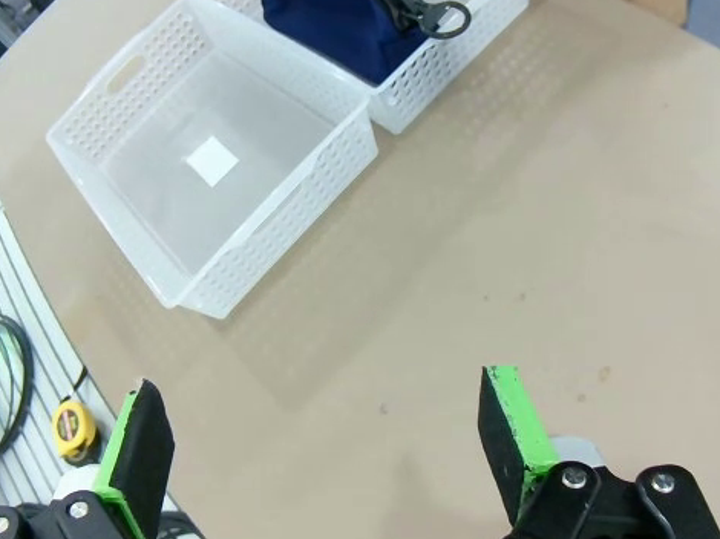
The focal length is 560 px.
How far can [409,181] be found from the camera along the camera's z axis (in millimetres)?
452

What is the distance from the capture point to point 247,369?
436 millimetres

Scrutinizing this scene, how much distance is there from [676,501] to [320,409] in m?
0.34

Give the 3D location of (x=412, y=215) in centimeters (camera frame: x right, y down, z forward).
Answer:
(4.2, -4.3, 44.2)

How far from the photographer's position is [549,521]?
3.28 inches

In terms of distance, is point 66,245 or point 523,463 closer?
point 523,463

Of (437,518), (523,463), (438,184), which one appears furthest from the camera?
(438,184)

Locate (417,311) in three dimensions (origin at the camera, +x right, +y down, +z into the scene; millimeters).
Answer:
(43, 31, 412)

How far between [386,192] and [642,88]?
23.7cm

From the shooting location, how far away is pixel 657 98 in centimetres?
40.4

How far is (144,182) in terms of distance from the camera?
1.755 ft

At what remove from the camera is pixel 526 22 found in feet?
1.55

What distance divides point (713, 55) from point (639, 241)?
19.6cm

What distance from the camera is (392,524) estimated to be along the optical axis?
35.9cm

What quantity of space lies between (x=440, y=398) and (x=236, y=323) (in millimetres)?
179

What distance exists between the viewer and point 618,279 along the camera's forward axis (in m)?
0.37

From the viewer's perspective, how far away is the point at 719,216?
0.36 m

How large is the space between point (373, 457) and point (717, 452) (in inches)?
9.55

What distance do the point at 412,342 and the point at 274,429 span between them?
12.4cm

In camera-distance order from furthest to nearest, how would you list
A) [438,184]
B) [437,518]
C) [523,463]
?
1. [438,184]
2. [437,518]
3. [523,463]

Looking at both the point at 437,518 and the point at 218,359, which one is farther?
the point at 218,359

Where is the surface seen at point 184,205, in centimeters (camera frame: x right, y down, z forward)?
(-16.6, -6.0, 51.0)
